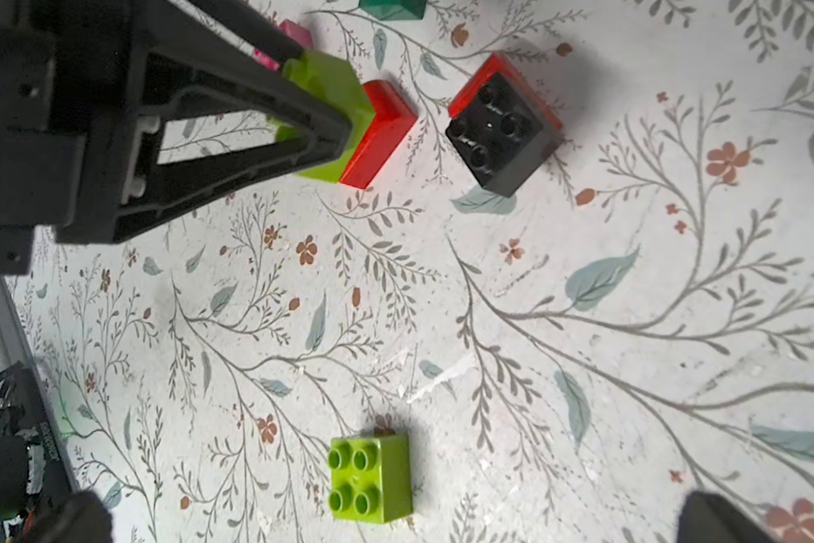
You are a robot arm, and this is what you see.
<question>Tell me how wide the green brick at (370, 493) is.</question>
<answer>3.6 cm.</answer>
